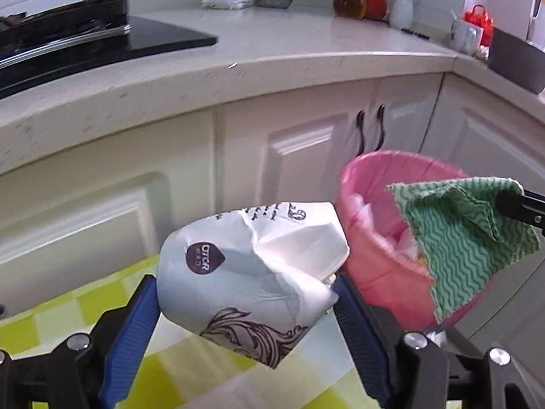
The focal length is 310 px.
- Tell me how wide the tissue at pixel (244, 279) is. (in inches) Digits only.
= 2.6
